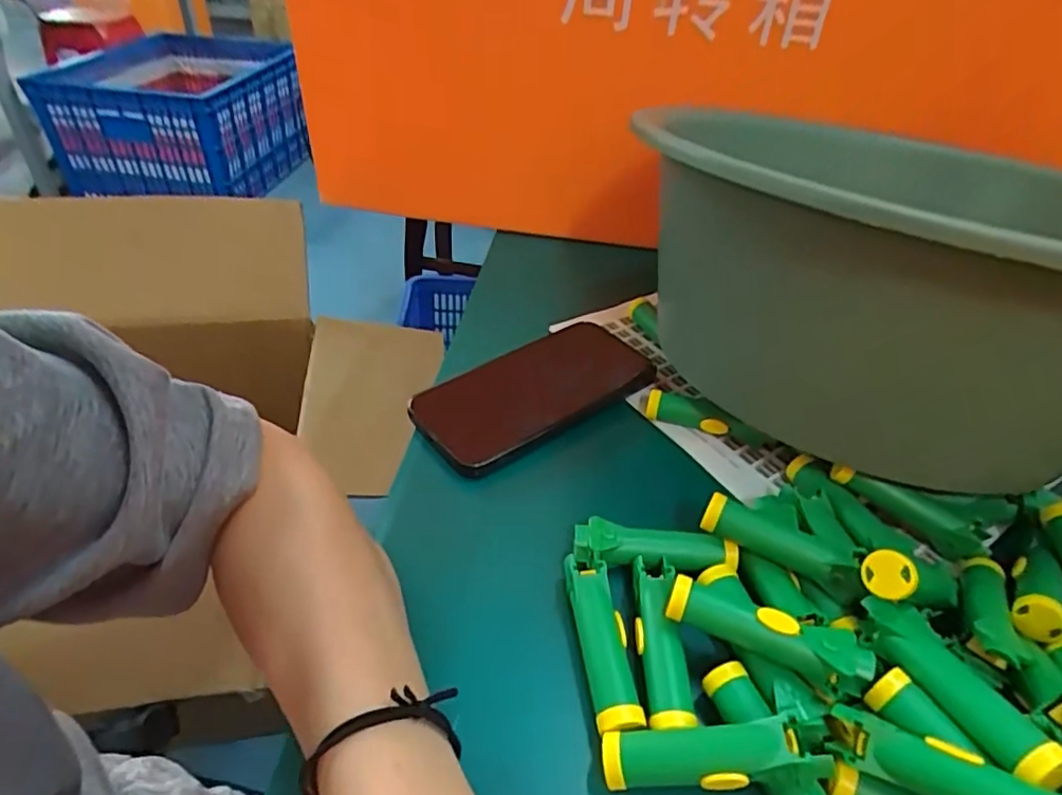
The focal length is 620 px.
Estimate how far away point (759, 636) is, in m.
0.25
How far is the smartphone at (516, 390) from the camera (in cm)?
41.8
